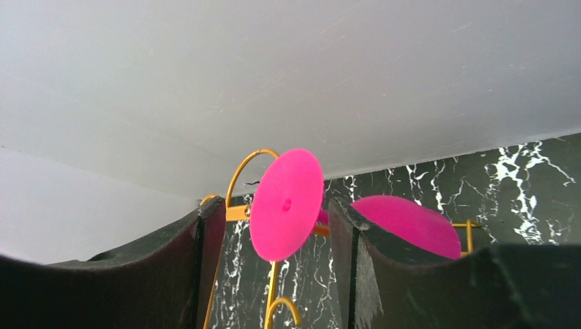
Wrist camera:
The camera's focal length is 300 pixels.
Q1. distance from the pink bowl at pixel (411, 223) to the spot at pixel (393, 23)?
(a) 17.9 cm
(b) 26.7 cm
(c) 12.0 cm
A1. a

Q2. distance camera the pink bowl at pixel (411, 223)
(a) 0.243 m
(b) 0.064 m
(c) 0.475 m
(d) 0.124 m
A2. a

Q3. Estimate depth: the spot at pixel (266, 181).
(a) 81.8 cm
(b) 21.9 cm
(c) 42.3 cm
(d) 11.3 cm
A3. b

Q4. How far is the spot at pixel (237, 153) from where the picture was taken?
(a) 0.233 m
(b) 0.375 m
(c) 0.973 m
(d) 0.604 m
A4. d

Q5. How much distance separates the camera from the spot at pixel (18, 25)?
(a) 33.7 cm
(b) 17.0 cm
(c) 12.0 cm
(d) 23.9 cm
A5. a

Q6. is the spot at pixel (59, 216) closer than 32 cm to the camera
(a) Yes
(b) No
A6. b

